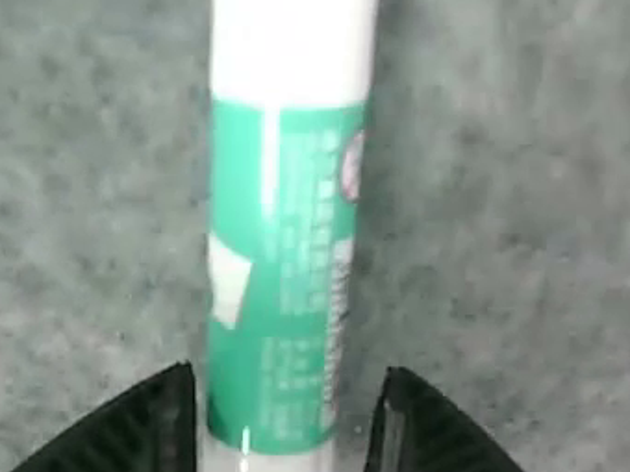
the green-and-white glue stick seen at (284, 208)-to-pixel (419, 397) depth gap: 2 centimeters
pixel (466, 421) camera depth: 12 centimeters
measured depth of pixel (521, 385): 13 centimeters
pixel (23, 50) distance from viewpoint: 11 centimeters
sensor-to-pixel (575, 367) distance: 13 centimeters
